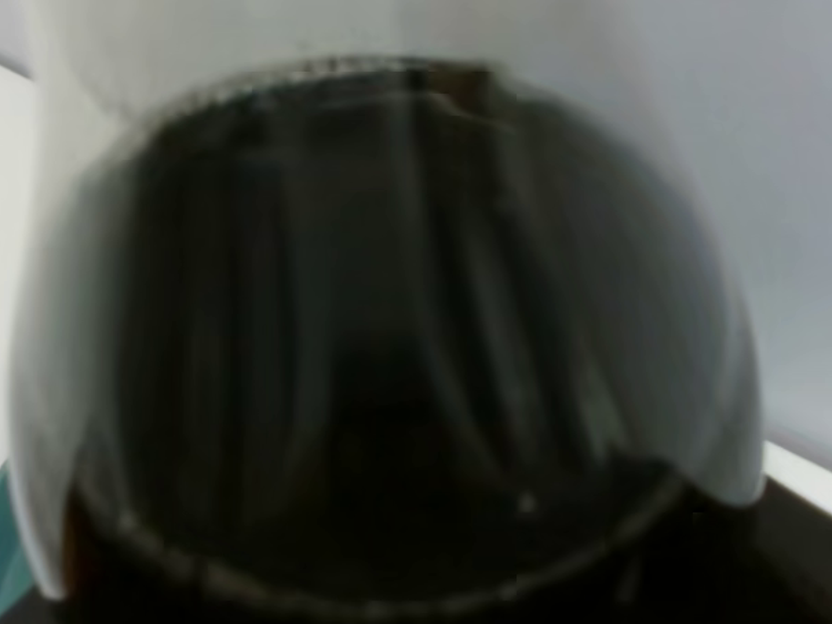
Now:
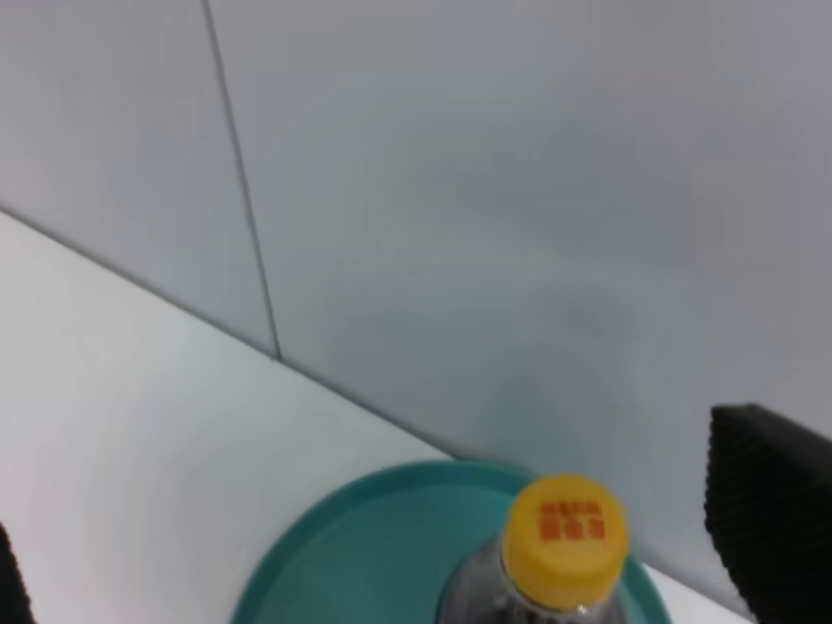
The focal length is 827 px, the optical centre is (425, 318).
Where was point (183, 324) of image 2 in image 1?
out of view
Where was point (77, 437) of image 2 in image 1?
out of view
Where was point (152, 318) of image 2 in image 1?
out of view
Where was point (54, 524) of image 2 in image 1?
out of view
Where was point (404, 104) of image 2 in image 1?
out of view
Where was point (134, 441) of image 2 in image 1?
out of view
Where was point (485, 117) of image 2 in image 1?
out of view
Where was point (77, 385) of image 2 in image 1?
out of view
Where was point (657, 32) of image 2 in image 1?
out of view
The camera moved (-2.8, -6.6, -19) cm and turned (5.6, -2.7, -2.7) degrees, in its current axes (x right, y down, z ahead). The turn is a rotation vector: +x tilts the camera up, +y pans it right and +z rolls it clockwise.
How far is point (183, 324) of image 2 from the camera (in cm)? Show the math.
Same point in image 1: out of view, so can't triangulate
Estimated depth ≈ 48.5 cm
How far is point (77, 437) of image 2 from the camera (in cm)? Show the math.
Same point in image 1: out of view, so can't triangulate
Estimated depth ≈ 43.4 cm
